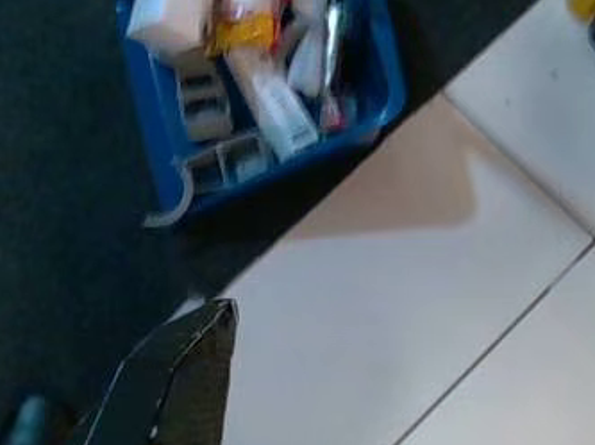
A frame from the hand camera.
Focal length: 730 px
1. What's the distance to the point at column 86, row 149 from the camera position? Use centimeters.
Close to 79.1 centimeters.
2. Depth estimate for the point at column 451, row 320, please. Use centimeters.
It's roughly 72.4 centimeters from the lens.
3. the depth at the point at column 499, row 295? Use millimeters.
Depth: 722 millimeters.
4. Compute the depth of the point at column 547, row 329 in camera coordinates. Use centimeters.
It's roughly 71.2 centimeters from the lens.
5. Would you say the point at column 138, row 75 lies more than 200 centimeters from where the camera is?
No
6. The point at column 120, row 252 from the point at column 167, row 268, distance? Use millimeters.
My estimate is 51 millimeters.
